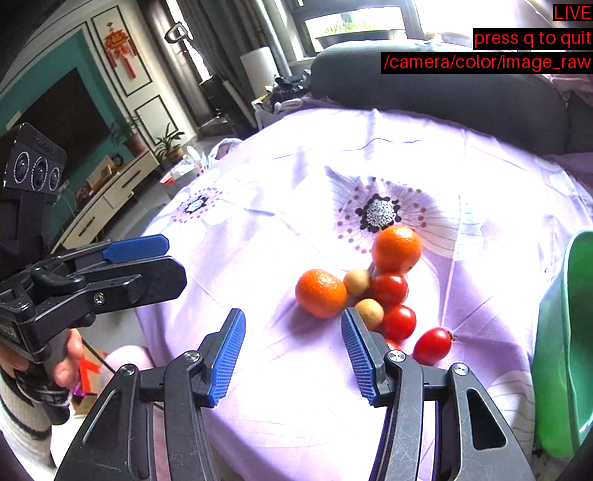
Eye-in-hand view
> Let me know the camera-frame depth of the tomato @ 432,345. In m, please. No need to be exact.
The depth is 0.13 m.
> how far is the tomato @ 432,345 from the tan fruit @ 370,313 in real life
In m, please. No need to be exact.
The distance is about 0.05 m.
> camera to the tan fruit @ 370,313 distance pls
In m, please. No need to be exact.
0.16 m or so.
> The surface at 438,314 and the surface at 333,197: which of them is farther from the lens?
It would be the surface at 333,197.
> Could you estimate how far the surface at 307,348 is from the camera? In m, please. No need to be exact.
The surface at 307,348 sits about 0.17 m away.
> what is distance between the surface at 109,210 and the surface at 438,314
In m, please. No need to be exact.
approx 2.19 m
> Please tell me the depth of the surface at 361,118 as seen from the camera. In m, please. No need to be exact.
The camera is 0.44 m from the surface at 361,118.
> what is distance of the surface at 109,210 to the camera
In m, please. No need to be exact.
Roughly 1.45 m.
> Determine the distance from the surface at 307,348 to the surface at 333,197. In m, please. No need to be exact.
Approximately 0.18 m.
